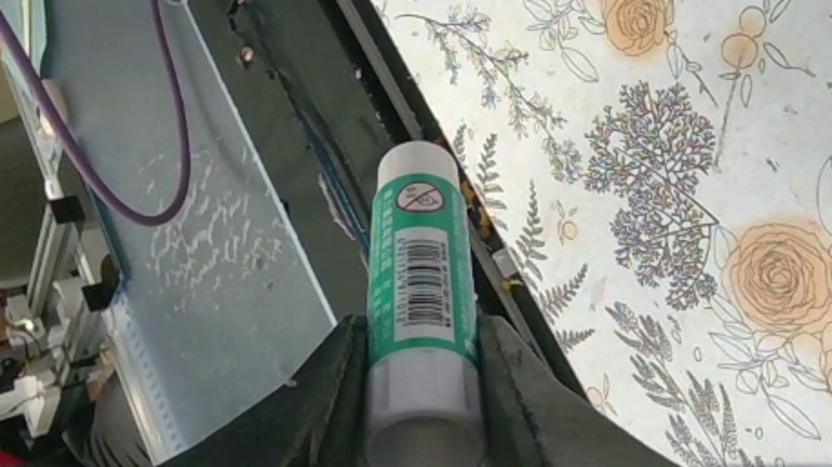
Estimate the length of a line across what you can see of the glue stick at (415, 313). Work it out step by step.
Physical size ≈ 1.8 cm
Opposite edges: (369, 313), (475, 313)
Apparent size = 475 - 369 = 106 px
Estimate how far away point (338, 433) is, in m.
0.10
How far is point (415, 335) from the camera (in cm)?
12.6
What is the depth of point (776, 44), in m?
0.25
